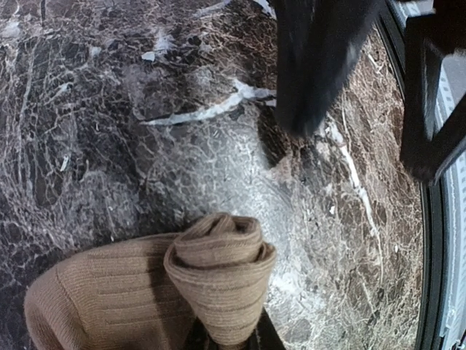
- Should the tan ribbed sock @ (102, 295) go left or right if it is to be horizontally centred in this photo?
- Right
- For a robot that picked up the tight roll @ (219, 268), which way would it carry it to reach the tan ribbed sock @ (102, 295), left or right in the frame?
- Left
